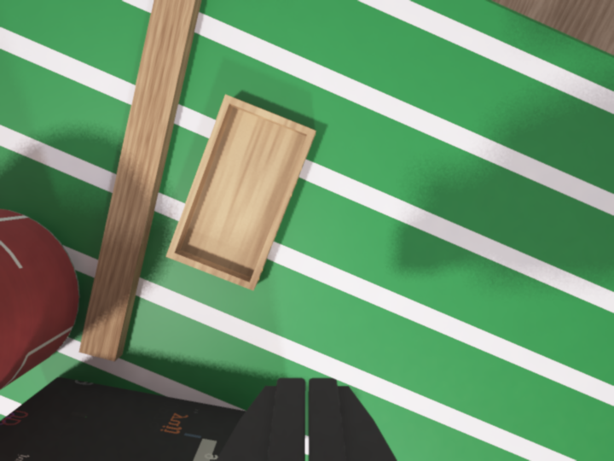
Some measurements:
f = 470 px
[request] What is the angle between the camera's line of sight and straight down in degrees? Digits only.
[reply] 6
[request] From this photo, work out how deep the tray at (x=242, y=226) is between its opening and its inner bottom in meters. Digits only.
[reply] 0.01
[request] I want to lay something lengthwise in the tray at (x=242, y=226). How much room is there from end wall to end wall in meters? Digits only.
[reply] 0.07
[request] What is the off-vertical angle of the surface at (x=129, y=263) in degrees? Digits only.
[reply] 90
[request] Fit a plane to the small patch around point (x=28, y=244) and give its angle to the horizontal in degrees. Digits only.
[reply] 90
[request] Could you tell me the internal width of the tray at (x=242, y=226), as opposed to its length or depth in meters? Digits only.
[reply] 0.03
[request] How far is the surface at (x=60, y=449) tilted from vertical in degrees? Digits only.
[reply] 0
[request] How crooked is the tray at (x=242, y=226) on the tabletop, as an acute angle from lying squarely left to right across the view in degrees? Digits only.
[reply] 68
